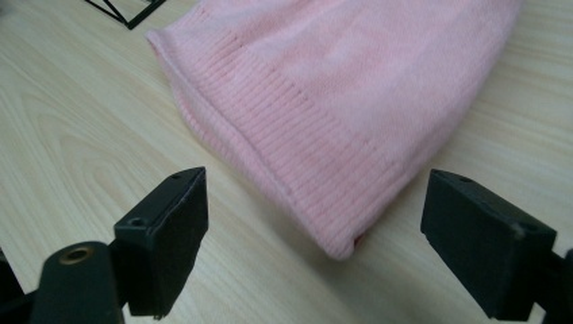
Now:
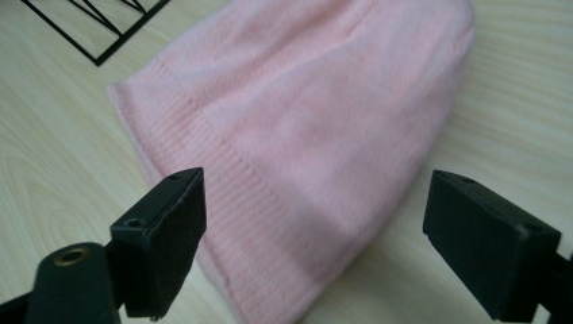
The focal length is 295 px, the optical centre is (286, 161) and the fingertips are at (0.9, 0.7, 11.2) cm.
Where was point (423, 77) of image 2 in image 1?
out of view
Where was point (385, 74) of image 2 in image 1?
out of view
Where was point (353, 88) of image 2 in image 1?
[408, 9]
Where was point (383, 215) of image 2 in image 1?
[443, 133]
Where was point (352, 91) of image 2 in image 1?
[407, 12]
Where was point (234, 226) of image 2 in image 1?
[290, 143]
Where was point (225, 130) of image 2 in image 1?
[274, 58]
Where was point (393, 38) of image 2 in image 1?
out of view
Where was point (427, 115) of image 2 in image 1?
[490, 22]
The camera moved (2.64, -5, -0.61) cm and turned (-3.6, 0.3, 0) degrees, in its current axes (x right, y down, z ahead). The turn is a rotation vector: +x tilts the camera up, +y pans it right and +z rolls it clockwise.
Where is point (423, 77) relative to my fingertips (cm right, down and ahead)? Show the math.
Same point in image 1: out of view, so can't triangulate
Depth ~ 14.8 cm
Right of the camera ~ 7.0 cm
Down from the camera ~ -4.3 cm
Offset = (right, down, depth) - fingertips = (7.0, -4.3, 14.8) - (0.9, 0.7, 11.2) = (6.1, -5.0, 3.6) cm
If I closed now, would that point be between the fingertips? no
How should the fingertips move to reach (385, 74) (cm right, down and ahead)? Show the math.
Same point in image 1: out of view, so can't triangulate
Depth ~ 15.5 cm
Right of the camera = (x - centre x) * depth / focal length = (385 - 286) * 15.5 / 295 = 5.2 cm
Down from the camera = (y - centre y) * depth / focal length = (74 - 161) * 15.5 / 295 = -4.6 cm
Offset = (right, down, depth) - fingertips = (5.2, -4.6, 15.5) - (0.9, 0.7, 11.2) = (4.3, -5.3, 4.3) cm
If I closed now, would that point be between the fingertips? no
